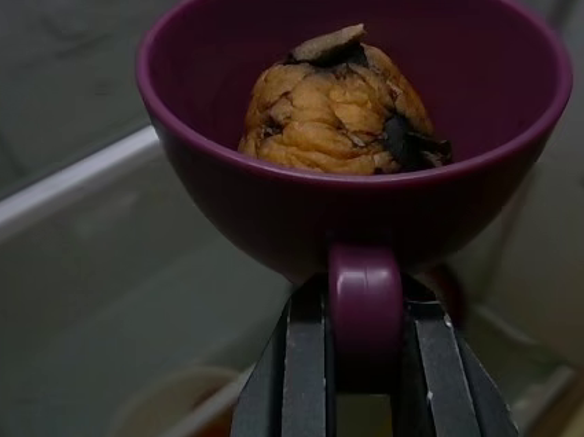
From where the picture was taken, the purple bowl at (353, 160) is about 13.2 centimetres away.
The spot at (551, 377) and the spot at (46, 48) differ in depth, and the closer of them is the spot at (46, 48).
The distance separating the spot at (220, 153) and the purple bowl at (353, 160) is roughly 4.3 centimetres.
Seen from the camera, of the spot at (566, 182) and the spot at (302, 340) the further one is the spot at (566, 182).
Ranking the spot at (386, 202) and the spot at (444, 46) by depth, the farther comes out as the spot at (444, 46).
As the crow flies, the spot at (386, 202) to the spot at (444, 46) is 8.7 centimetres.
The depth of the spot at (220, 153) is 9.9 centimetres.
